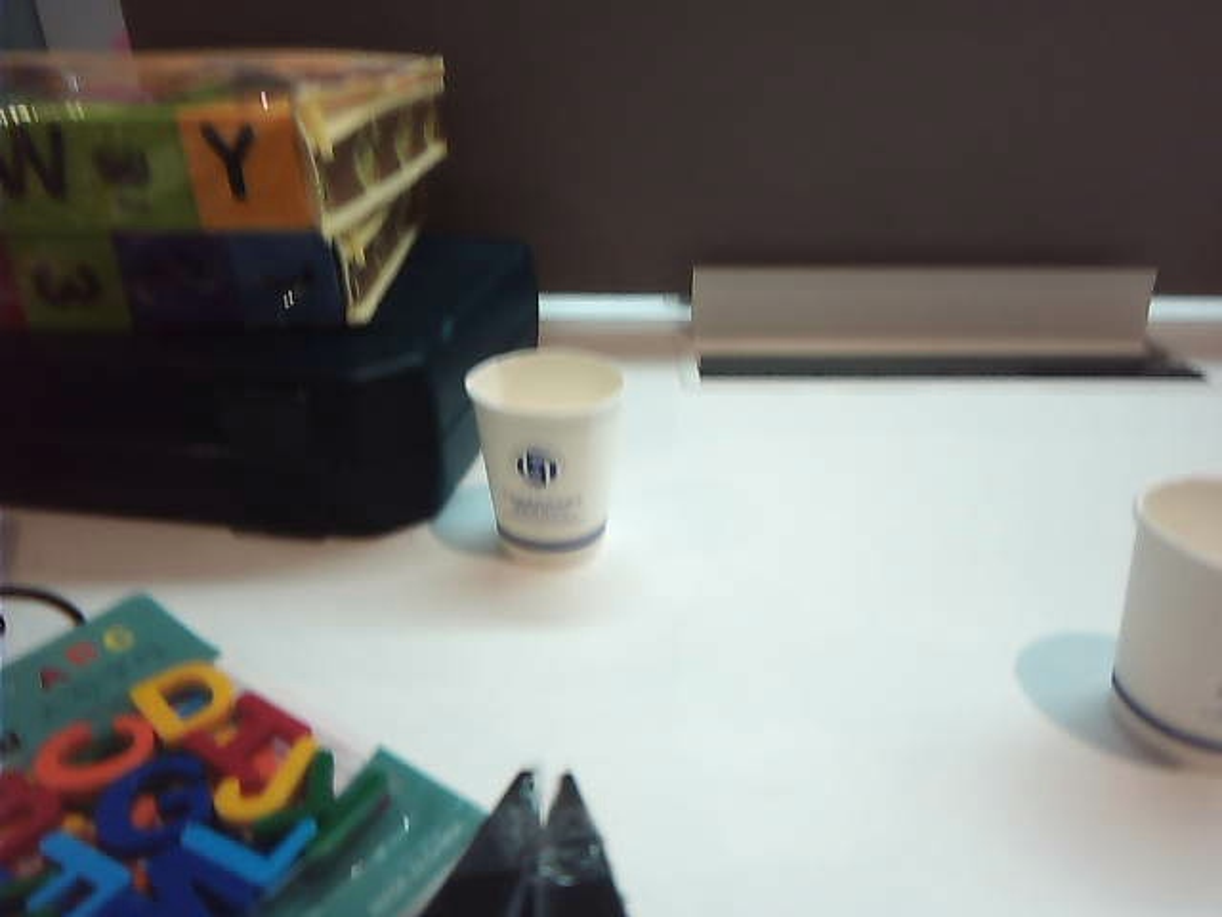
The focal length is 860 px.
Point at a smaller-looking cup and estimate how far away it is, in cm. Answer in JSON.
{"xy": [547, 451], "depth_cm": 37.5}
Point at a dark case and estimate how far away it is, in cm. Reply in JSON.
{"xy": [249, 411], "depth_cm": 40.5}
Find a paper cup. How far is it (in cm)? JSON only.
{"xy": [1177, 612], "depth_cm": 29.0}
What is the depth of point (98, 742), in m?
0.262
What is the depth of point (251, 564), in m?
0.413
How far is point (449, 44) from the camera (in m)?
0.629
